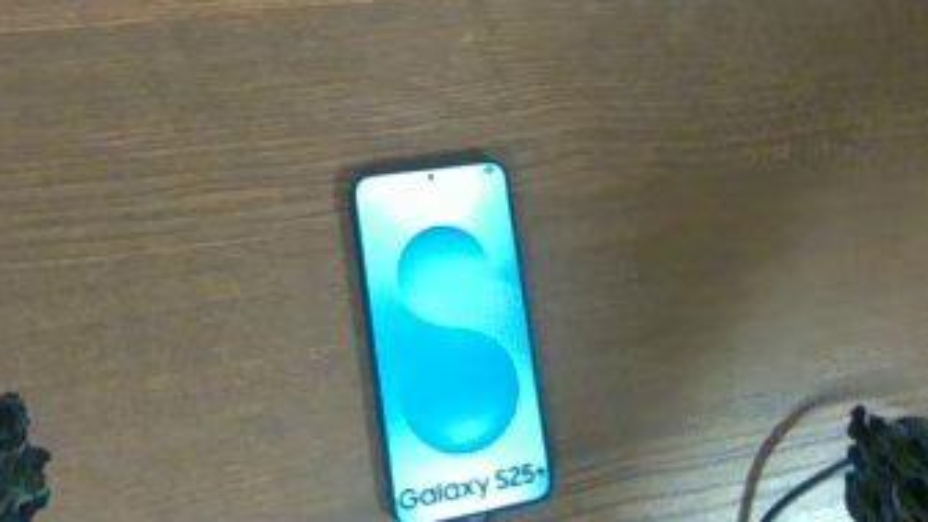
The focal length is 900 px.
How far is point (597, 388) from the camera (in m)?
0.43
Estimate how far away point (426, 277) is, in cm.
41.1
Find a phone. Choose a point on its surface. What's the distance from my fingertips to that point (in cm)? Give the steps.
Where the fingertips would meet: pixel (454, 457), depth ≈ 9.5 cm
Phone: pixel (446, 302), depth ≈ 41.2 cm
Ahead = object depth - fingertip depth = 41.2 - 9.5 = 31.7 cm
Right of the fingertips ≈ -0.7 cm
Down from the fingertips ≈ 4.1 cm
Total distance = sqrt(ahead^2 + right^2 + down^2) = sqrt(31.7^2 + (-0.7)^2 + 4.1^2) = 32.0 cm
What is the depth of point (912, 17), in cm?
52.7
